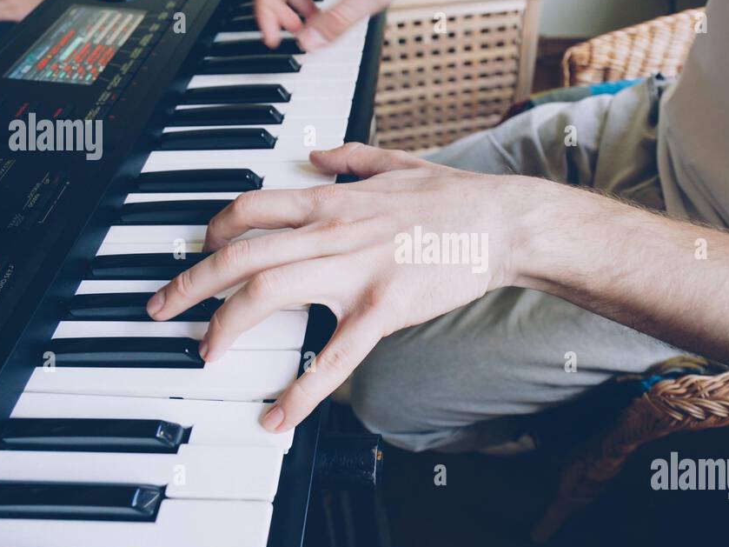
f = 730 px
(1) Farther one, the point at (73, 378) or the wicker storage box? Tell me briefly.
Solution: Probably the wicker storage box.
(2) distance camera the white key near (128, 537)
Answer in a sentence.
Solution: The depth is 30.0 centimeters.
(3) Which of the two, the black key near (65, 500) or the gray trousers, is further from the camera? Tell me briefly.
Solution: Looks like the gray trousers.
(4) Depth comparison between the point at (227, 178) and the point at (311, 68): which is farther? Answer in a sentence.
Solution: That would be the point at (311, 68).
